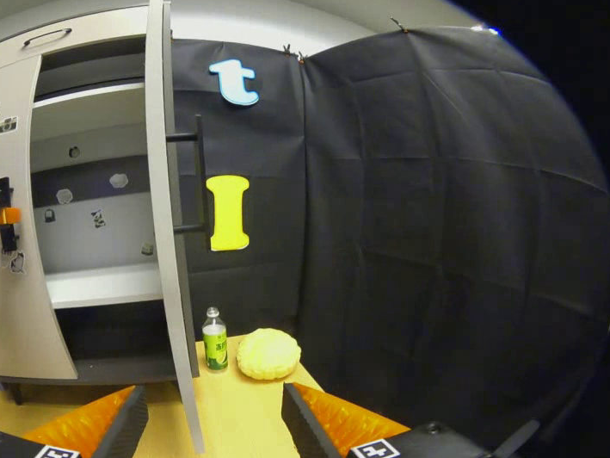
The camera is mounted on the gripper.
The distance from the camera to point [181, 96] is 31.3 inches.
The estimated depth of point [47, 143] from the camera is 18.5 inches.
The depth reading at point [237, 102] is 36.7 inches.
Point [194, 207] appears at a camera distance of 33.4 inches.
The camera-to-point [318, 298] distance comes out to 46.0 inches.
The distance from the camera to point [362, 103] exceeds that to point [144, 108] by 19.2 inches.
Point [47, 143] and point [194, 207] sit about 20.7 inches from each other.
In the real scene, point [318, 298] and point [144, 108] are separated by 40.4 inches, point to point.
